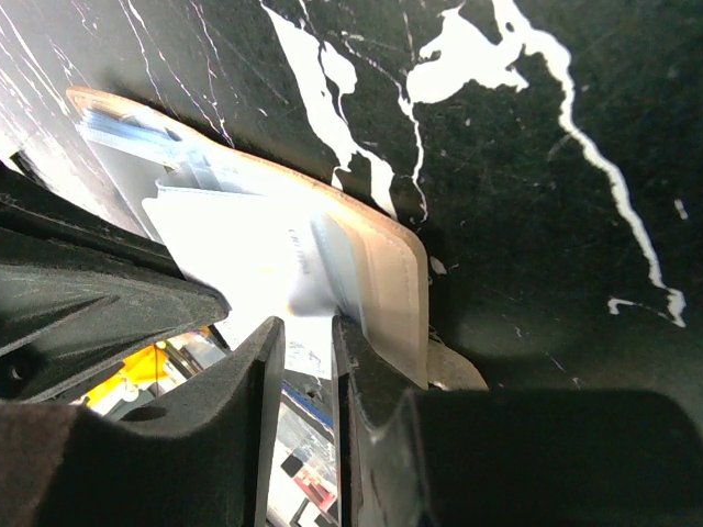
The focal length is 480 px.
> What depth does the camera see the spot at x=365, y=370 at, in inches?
Estimated at 3.8 in.
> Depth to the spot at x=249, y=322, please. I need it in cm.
The camera is 16.8 cm from the spot at x=249, y=322.
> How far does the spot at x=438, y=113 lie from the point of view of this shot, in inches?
2.8 in.
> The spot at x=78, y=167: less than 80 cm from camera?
yep
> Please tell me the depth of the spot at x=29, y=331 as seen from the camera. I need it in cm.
The depth is 14.4 cm.
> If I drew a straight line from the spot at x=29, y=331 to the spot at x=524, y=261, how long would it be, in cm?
14.7 cm
